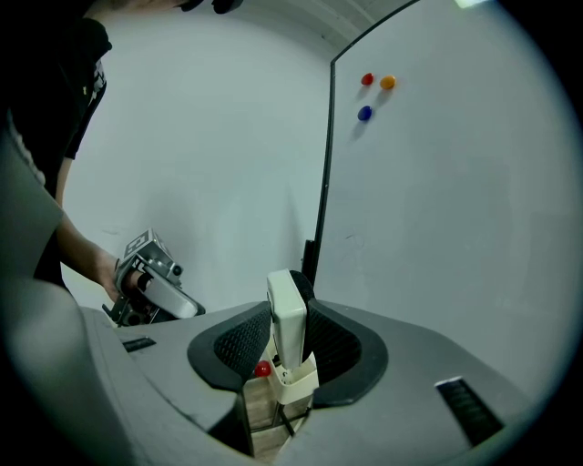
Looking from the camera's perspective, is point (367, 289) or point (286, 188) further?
point (286, 188)

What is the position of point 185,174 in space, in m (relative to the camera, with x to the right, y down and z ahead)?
(-0.462, -0.249, 0.487)

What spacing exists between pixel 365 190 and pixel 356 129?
0.399 feet

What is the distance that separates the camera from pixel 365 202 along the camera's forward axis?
0.591ft

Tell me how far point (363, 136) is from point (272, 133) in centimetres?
64.4

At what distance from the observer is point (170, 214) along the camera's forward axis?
1.561ft

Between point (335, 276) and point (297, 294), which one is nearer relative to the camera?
point (297, 294)

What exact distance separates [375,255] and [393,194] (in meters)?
0.08

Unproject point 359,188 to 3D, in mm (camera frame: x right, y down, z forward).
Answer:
(103, -65, 192)

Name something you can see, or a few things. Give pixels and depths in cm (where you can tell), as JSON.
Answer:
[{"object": "eraser", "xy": [288, 319], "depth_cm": 9.4}, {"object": "cream basket", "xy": [294, 382]}]

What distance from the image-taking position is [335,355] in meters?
0.07

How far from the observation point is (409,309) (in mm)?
108

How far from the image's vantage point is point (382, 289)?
0.467 feet

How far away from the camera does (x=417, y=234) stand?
115 mm

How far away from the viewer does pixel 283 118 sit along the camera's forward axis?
67.2 cm

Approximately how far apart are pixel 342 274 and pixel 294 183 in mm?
644

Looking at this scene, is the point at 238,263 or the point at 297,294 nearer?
the point at 297,294

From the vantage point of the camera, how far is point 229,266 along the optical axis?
2.028 ft
